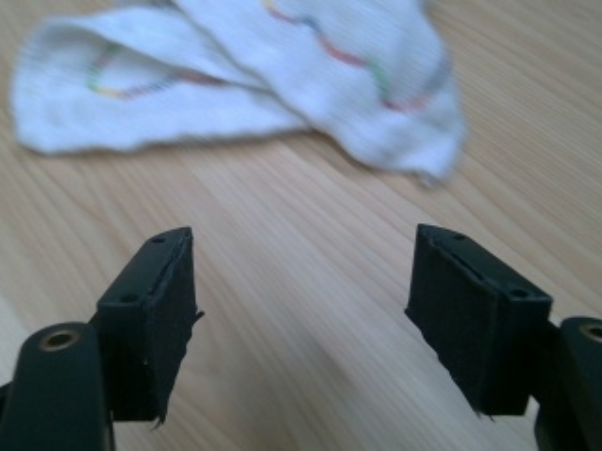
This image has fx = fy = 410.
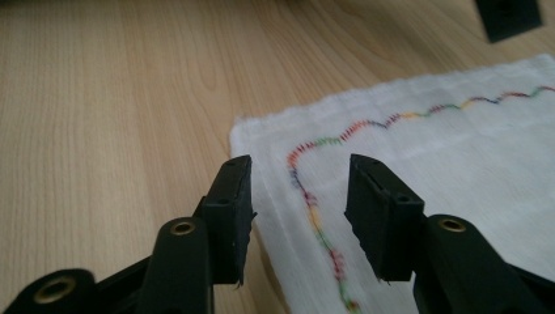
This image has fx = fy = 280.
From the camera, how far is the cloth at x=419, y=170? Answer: 158 millimetres.
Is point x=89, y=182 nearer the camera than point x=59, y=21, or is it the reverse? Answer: Point x=89, y=182.
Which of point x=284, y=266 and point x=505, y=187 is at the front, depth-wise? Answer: Point x=284, y=266.
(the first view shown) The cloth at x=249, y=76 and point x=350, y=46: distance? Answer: 46 millimetres.
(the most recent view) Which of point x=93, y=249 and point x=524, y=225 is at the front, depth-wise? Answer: Point x=93, y=249.
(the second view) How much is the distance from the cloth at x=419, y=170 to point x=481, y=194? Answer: 36 millimetres.
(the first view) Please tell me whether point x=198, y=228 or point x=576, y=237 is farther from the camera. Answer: Point x=576, y=237.
